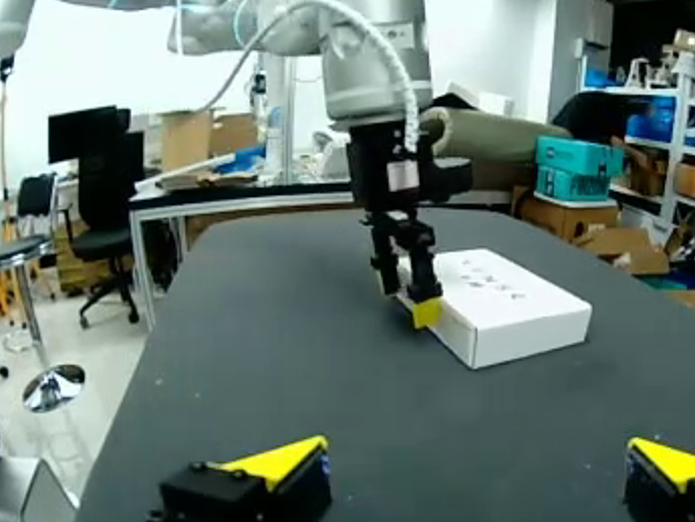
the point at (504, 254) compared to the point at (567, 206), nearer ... point at (504, 254)
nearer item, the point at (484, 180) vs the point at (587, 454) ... point at (587, 454)
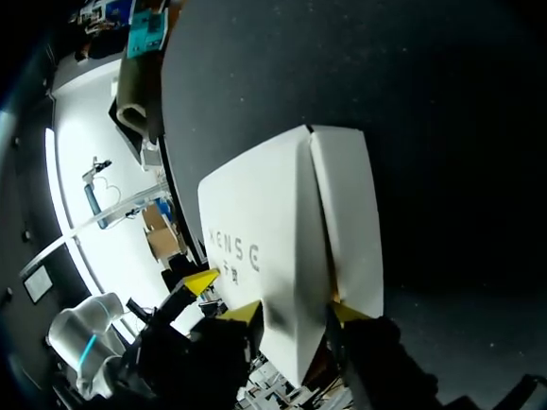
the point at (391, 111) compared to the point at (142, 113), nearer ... point at (391, 111)
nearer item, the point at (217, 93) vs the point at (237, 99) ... point at (237, 99)
